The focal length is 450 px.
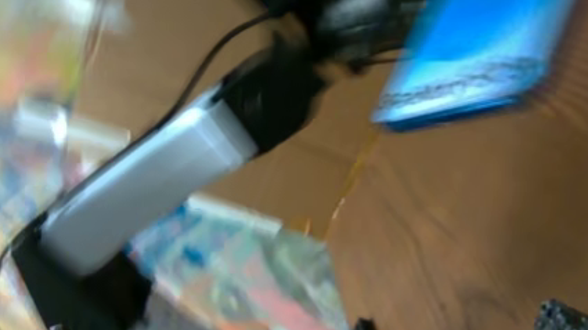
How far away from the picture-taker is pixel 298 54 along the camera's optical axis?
0.306 metres

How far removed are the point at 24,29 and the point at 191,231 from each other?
0.536 meters

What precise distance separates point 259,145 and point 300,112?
0.038 metres

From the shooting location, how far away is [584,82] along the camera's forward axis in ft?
1.512

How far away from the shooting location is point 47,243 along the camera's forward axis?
0.343 meters

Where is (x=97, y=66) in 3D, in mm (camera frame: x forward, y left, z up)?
(884, 387, 193)

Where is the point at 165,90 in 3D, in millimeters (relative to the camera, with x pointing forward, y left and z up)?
(911, 260, 150)

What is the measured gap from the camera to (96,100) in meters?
0.910

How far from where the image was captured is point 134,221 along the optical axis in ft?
1.147

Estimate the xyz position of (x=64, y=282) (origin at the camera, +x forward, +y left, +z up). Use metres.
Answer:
(0.347, 0.182, -0.093)

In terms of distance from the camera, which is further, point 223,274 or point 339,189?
point 223,274

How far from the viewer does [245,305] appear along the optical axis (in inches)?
45.04

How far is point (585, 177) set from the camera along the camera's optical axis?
416 millimetres

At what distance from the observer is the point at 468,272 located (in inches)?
20.76

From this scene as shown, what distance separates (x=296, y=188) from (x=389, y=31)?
2.518ft

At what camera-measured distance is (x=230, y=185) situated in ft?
3.306

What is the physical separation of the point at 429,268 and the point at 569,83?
28.0 centimetres

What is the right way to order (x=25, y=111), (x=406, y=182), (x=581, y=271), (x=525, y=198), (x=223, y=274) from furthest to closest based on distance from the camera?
(x=223, y=274)
(x=25, y=111)
(x=406, y=182)
(x=525, y=198)
(x=581, y=271)

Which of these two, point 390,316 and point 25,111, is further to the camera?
point 25,111

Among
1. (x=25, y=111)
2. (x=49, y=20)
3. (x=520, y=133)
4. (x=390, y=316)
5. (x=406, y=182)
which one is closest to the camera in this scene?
(x=520, y=133)

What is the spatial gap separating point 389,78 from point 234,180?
0.398 meters

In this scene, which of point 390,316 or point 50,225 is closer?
point 50,225

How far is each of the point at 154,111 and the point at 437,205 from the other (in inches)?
23.36
